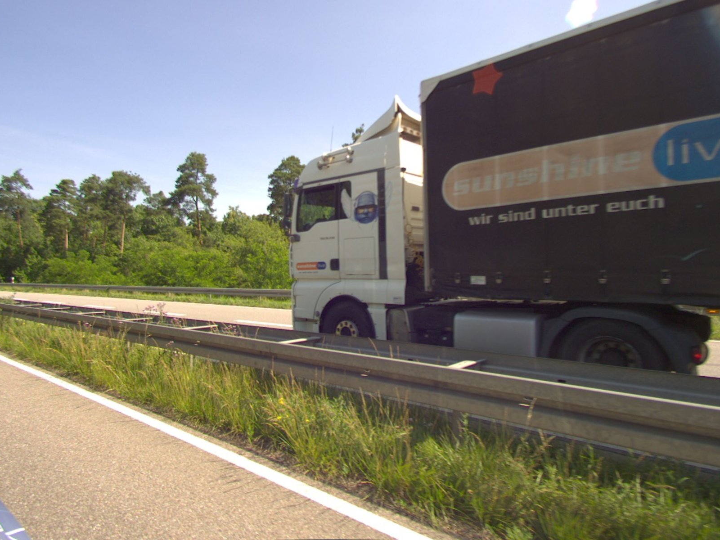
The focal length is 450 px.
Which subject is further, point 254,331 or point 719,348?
point 254,331

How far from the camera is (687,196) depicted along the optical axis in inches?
172

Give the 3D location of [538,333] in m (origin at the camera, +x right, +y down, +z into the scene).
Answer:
(2.08, 0.72, 5.40)

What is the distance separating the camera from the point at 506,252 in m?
5.45

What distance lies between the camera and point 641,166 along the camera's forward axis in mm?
4573

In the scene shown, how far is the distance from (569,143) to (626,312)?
6.65 ft

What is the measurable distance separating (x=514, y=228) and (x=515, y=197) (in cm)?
36

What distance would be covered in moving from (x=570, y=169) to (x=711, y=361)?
86.7 inches

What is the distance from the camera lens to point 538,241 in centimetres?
540

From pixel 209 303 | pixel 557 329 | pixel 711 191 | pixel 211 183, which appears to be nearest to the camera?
pixel 711 191

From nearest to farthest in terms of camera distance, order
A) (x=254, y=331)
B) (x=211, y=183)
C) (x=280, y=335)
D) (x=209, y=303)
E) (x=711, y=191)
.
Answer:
(x=711, y=191) → (x=280, y=335) → (x=254, y=331) → (x=209, y=303) → (x=211, y=183)

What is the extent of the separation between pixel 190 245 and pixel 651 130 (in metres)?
51.4

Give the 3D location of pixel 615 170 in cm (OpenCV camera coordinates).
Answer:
(259, -98, 472)

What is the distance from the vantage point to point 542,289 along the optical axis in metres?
5.20

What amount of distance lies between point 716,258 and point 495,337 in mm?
2273

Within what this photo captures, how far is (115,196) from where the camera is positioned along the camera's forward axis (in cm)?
6375

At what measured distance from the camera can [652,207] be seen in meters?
4.54

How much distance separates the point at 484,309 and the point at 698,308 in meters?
2.15

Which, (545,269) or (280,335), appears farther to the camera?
(280,335)

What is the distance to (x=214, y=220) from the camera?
56746 mm

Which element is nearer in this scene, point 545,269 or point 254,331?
point 545,269

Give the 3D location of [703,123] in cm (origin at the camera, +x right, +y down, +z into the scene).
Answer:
(313, -131, 430)

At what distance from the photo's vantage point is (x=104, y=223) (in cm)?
6935
